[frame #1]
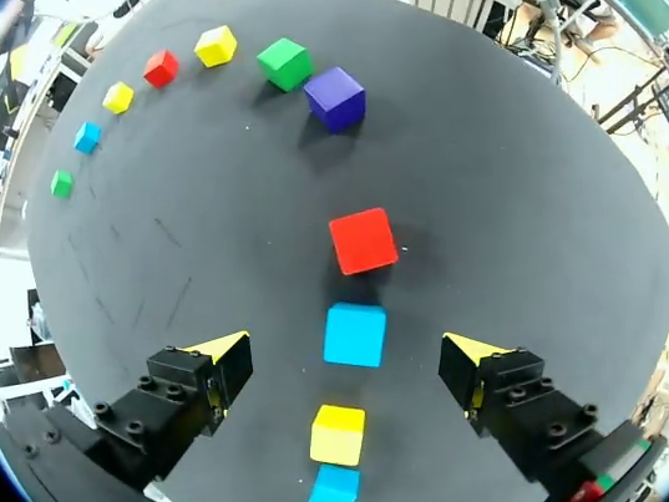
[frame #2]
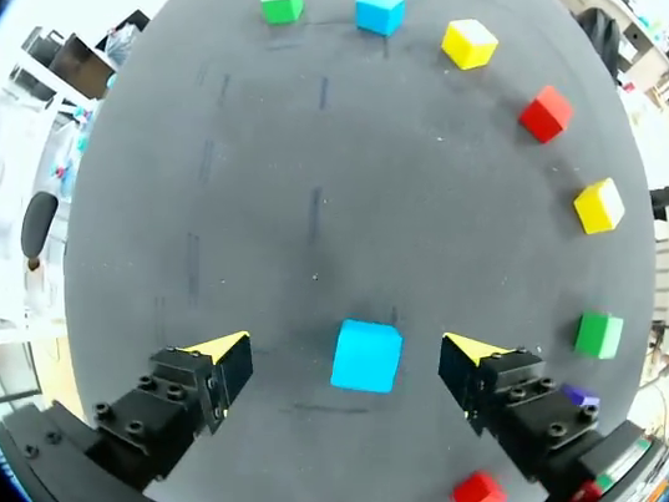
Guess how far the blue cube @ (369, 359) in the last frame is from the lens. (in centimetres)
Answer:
11.7 cm
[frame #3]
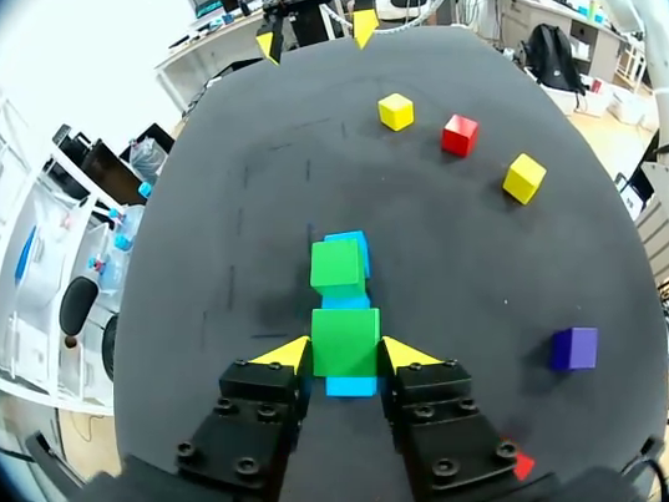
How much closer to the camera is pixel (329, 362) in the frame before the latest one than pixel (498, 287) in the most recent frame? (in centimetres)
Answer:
3.2 cm
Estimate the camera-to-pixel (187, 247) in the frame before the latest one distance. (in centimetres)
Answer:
16.2 cm
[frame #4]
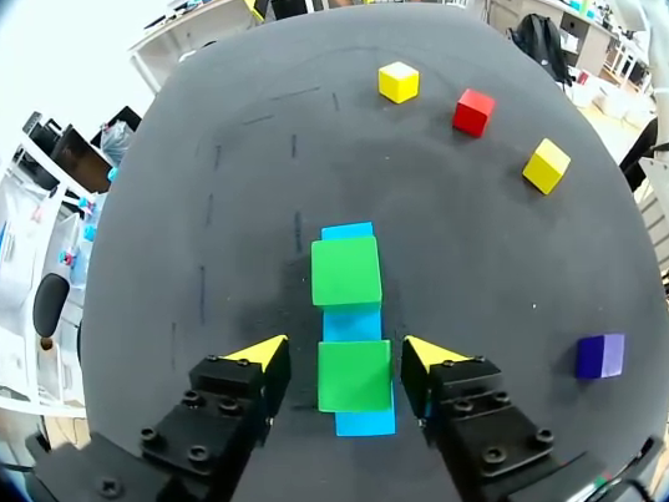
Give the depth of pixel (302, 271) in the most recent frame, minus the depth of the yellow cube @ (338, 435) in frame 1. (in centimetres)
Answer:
5.3 cm
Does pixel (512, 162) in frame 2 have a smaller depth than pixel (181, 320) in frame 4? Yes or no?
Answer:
yes
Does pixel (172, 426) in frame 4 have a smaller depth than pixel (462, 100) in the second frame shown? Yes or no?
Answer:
yes
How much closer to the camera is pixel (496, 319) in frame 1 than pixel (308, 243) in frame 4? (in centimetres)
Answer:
4.1 cm
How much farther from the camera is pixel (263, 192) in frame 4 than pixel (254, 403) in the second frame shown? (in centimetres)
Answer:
6.3 cm
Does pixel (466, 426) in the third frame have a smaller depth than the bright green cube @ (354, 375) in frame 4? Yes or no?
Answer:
yes
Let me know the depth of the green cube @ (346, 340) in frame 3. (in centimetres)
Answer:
10.7 cm
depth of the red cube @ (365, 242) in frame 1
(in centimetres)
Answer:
13.5 cm
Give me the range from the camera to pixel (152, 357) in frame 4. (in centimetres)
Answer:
17.2 cm
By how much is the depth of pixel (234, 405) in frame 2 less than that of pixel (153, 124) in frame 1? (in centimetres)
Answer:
5.8 cm
